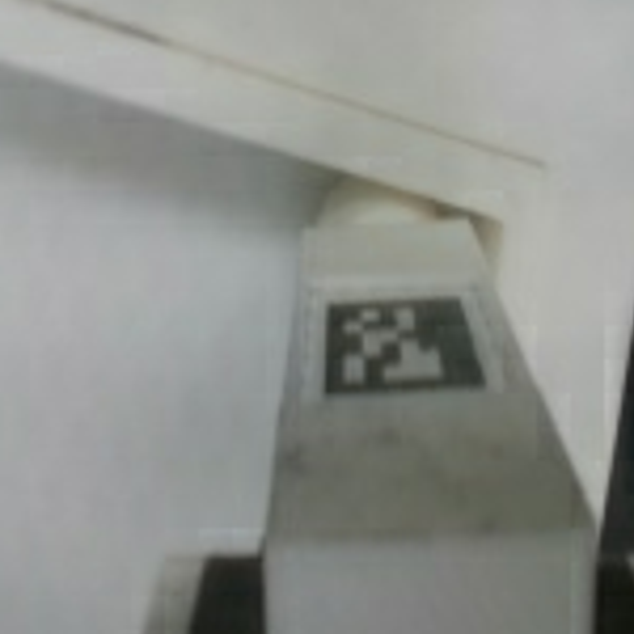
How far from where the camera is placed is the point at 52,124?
14.8 cm

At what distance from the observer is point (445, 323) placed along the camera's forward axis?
8.7cm

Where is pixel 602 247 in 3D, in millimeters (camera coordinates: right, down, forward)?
(52, -7, 119)

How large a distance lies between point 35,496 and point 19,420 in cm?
1.1

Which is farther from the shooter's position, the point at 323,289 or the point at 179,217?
the point at 179,217

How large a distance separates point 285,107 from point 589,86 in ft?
0.178

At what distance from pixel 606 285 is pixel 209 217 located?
0.274ft

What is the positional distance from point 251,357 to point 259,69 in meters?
0.049

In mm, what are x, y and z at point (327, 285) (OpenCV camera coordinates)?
(2, -3, 97)

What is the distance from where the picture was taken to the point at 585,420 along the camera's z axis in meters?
0.124

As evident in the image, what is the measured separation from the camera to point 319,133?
11.9 centimetres

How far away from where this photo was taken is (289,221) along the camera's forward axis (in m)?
0.149

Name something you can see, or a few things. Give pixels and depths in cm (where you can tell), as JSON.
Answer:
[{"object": "panel", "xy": [150, 251], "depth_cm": 15.2}, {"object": "leg", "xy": [412, 420]}]

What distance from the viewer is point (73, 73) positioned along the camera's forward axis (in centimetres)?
11.9

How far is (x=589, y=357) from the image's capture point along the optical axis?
0.401 feet

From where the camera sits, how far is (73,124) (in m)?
0.148

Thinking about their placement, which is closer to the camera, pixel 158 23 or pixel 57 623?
pixel 158 23

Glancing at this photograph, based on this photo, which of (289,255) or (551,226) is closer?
(551,226)
